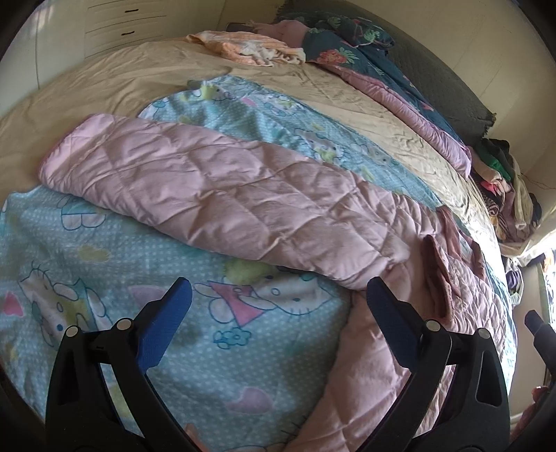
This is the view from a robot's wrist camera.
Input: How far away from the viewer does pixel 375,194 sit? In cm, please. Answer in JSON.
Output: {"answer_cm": 28.8}
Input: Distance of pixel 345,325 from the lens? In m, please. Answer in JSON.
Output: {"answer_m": 0.183}
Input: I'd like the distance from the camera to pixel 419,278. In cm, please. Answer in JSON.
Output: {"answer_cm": 22.4}
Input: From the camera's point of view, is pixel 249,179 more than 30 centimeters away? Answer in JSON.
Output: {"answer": false}
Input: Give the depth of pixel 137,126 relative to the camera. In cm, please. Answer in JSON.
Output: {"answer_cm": 21.5}
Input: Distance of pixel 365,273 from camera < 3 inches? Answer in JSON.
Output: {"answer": false}
